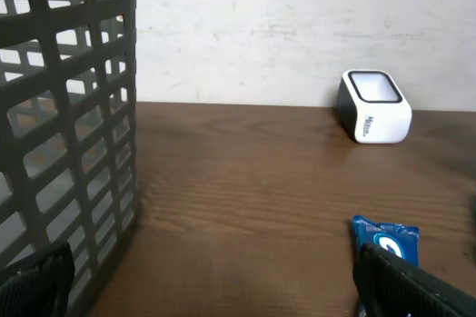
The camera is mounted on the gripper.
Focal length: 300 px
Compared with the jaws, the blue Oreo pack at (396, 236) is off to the right.
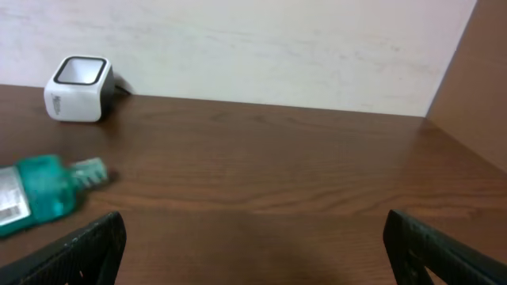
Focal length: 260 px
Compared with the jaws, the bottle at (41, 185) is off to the left.
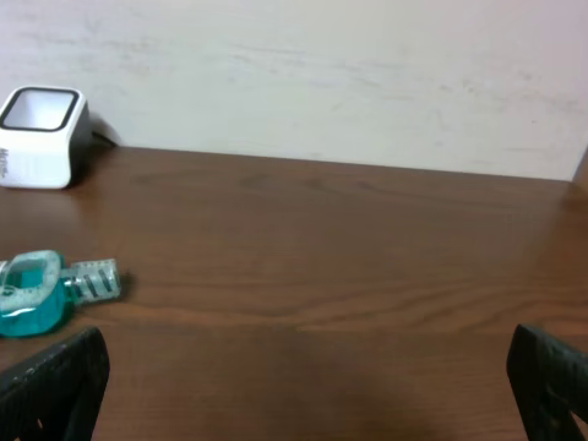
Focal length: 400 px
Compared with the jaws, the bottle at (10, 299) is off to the left.
